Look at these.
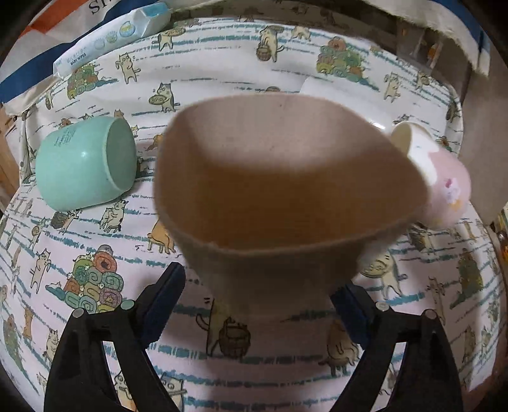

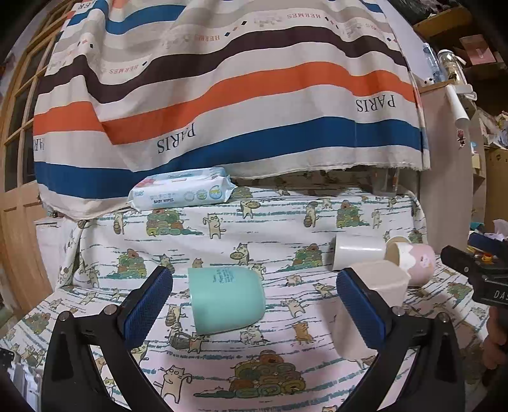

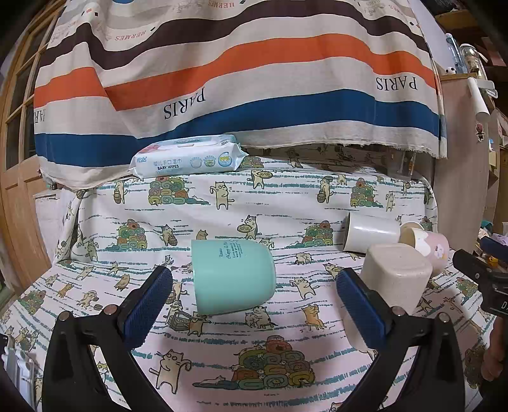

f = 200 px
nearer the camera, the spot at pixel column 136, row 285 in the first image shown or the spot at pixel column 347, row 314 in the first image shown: The spot at pixel column 347, row 314 in the first image shown
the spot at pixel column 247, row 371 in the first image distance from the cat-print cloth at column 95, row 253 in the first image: 14.9 centimeters
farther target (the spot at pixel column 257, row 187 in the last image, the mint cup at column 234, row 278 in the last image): The spot at pixel column 257, row 187 in the last image
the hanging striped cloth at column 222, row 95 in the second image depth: 37.6 centimeters
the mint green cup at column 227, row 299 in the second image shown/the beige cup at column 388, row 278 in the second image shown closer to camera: The beige cup
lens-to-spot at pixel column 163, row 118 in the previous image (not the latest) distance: 37.7 centimeters
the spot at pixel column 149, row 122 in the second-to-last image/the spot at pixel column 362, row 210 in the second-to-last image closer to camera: The spot at pixel column 149, row 122 in the second-to-last image
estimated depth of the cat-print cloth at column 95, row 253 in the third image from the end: 12.4 centimeters
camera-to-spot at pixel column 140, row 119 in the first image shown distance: 24.8 centimeters
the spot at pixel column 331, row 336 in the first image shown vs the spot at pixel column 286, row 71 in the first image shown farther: The spot at pixel column 286, row 71 in the first image shown
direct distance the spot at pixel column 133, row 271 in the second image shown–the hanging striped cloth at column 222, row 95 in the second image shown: 43.4 centimeters
